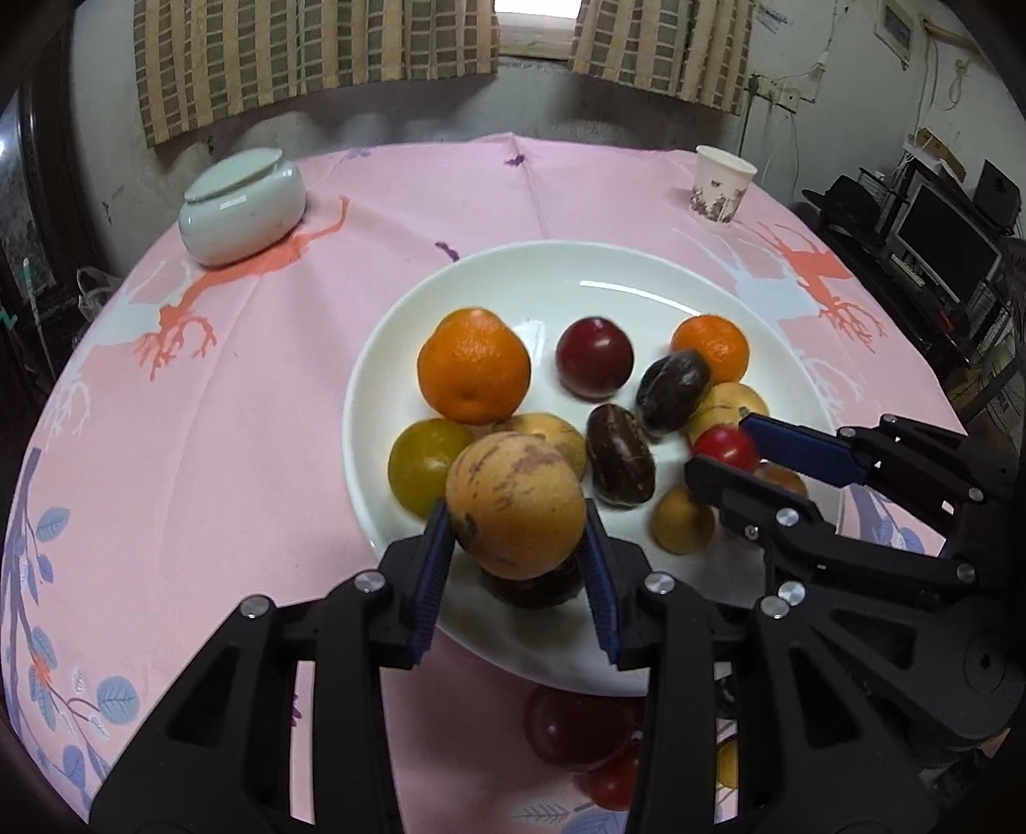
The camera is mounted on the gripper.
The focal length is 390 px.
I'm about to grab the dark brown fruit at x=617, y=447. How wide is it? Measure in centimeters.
About 2.5 centimeters

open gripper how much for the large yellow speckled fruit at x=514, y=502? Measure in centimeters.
About 3.5 centimeters

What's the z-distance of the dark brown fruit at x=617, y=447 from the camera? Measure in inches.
About 5.7 inches

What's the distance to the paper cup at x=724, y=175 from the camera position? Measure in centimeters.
About 31.5 centimeters

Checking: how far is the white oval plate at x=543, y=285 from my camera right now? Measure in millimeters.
About 243 millimeters

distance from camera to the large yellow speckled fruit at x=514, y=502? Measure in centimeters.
About 9.1 centimeters

